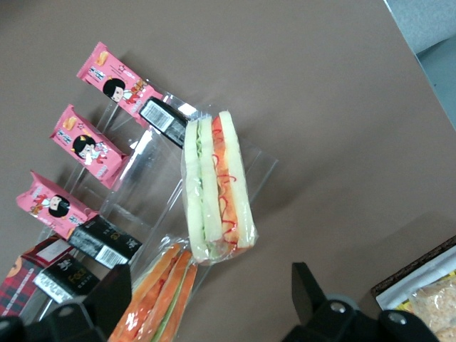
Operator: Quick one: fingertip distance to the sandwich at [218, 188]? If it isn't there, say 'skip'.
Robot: approx. 8.5cm
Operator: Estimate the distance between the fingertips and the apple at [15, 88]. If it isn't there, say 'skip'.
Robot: skip
